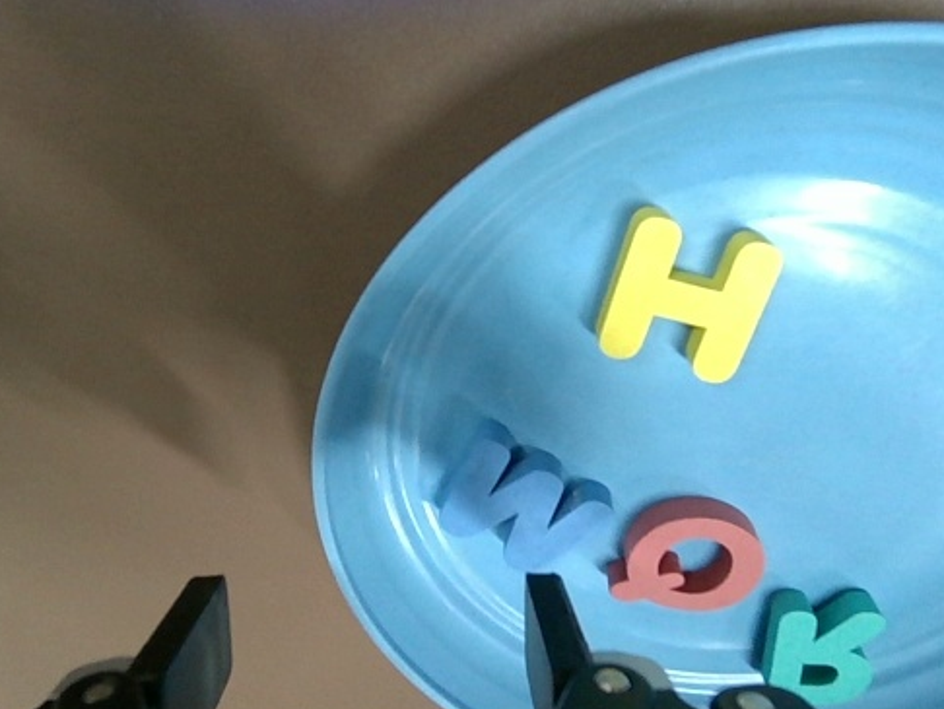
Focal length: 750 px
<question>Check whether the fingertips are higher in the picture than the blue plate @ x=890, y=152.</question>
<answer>no</answer>
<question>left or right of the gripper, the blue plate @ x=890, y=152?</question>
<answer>right</answer>
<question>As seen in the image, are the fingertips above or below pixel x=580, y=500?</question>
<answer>below</answer>
